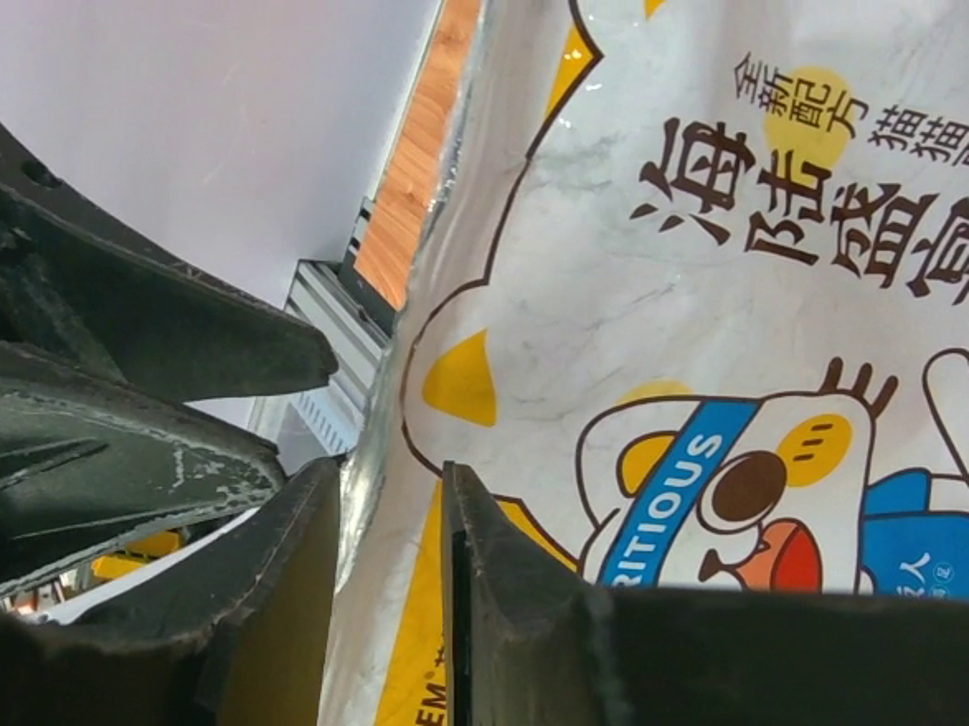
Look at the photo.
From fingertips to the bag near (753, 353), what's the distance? That's about 10.3 cm.
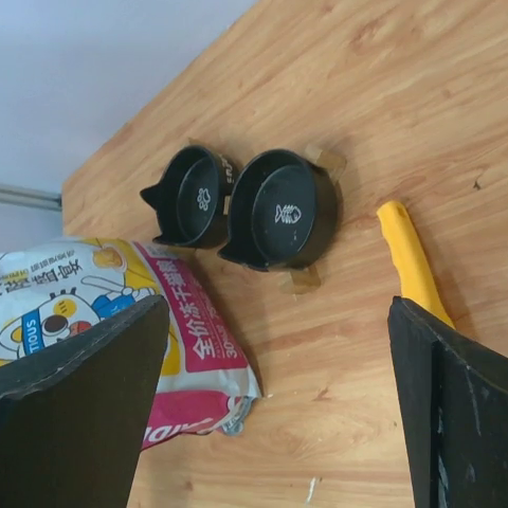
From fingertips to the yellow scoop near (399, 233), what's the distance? That's about 27.0 cm.
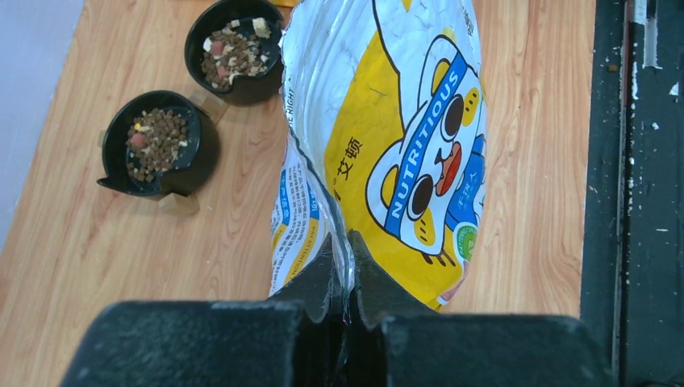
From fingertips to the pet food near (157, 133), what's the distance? That's about 35.9 cm.
